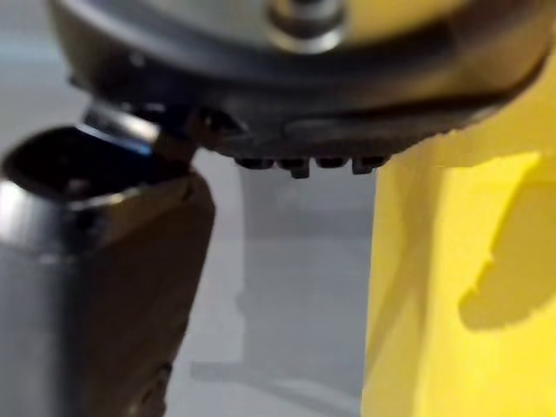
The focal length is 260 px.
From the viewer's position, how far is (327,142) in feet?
0.21

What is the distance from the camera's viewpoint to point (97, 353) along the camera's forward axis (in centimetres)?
4.7

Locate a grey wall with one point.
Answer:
[287,287]

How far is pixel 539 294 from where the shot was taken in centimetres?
11.5

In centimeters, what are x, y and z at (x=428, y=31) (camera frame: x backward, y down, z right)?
(-4.3, -3.0, 2.4)

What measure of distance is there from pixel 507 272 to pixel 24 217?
169 millimetres

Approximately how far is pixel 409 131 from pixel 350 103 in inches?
0.76

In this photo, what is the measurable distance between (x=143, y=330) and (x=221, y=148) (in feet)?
0.15

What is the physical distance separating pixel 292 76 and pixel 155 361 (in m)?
0.07

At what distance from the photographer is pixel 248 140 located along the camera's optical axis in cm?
6.4

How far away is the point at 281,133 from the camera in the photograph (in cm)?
6.0

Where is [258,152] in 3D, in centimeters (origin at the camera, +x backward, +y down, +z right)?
(-7.0, -1.6, -0.7)

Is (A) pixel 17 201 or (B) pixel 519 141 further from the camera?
(B) pixel 519 141

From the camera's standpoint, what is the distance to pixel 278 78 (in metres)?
0.05

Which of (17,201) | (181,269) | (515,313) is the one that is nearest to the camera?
(17,201)

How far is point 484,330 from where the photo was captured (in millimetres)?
125

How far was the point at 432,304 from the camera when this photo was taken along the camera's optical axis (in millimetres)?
137
